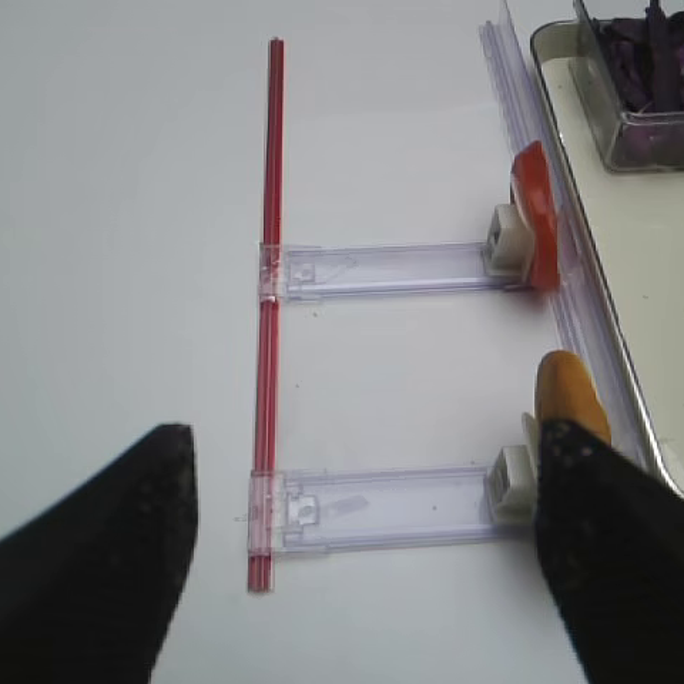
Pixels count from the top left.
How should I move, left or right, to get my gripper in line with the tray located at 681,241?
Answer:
Easy: right.
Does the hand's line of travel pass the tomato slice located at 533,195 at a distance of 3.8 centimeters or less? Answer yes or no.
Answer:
no
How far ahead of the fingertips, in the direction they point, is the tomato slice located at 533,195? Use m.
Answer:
0.257 meters more.
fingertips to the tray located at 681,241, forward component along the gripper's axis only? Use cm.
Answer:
Roughly 30.3 centimeters ahead of the tips.
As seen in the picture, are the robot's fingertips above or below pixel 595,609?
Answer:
In the picture, the robot's fingertips are above pixel 595,609.
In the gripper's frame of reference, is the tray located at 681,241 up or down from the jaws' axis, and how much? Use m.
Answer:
It's 0.046 meters down.
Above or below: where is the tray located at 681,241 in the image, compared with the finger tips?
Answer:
In the image, the tray located at 681,241 is above the finger tips.
